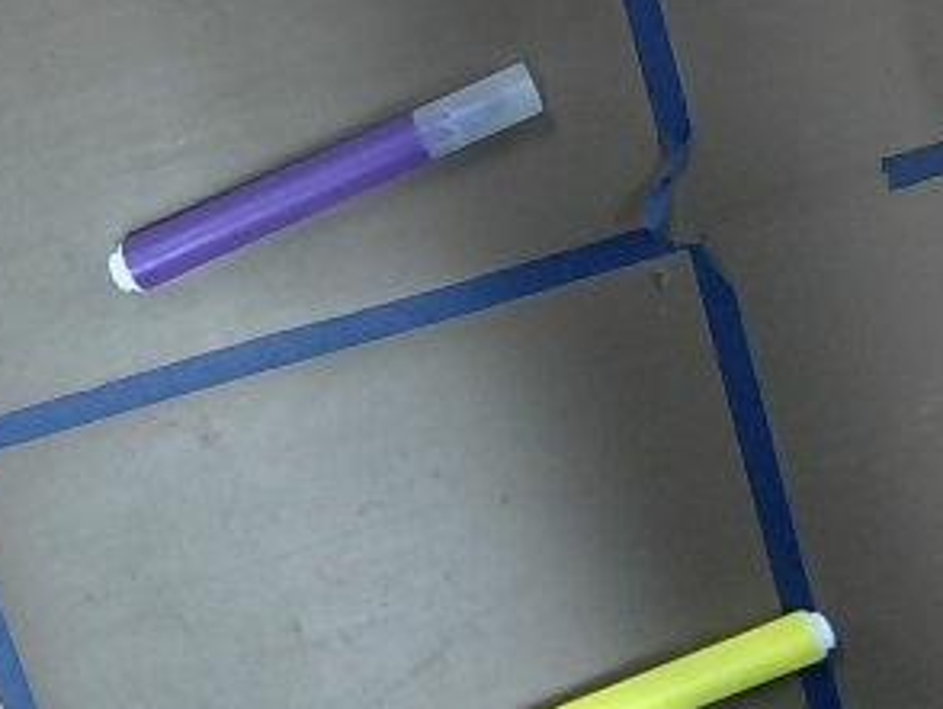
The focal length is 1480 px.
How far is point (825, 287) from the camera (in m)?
0.442
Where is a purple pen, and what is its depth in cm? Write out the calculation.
Location: (174, 245)
Edge pixels: (111, 275), (535, 84)
Span in the image = √((535 - 111)² + (275 - 84)²) = 465 px
Physical span ≈ 13.3 cm
Depth = focal length · physical span / span in the image = 1480 · 13.3 / 465 = 42.3 cm
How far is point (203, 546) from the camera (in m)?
0.451
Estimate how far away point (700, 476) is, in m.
0.452
